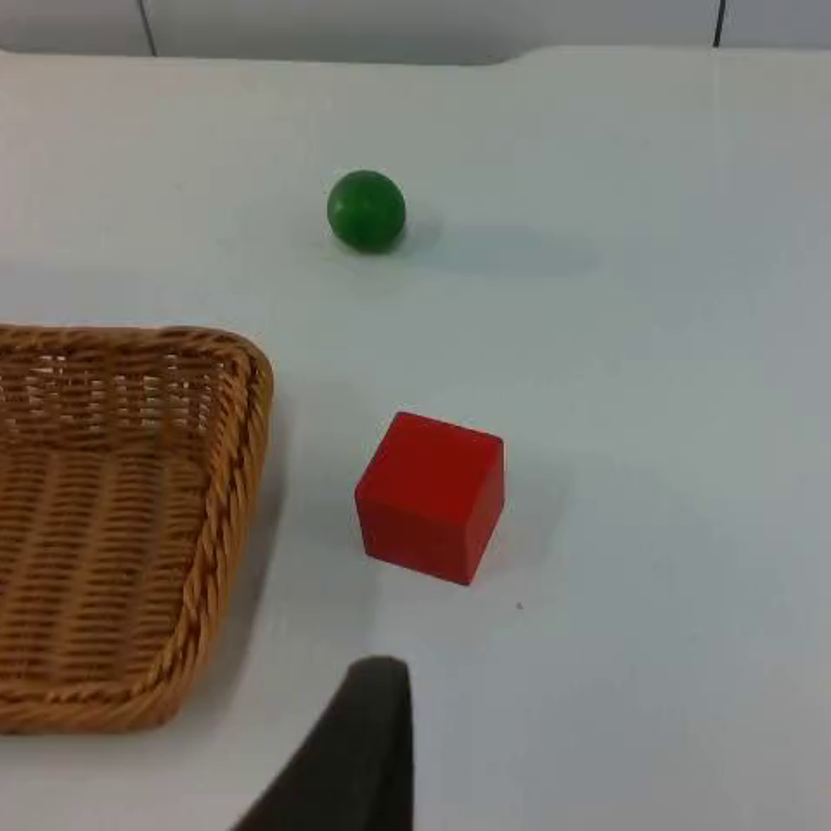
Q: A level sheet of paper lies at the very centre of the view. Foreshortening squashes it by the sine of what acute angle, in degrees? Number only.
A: 48
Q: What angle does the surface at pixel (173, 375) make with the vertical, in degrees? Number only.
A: 22
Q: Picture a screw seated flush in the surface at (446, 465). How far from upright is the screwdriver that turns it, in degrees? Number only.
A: 1
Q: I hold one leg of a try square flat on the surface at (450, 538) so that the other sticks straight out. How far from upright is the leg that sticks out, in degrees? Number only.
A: 89
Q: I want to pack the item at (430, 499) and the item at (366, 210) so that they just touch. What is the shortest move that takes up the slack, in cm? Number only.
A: 16
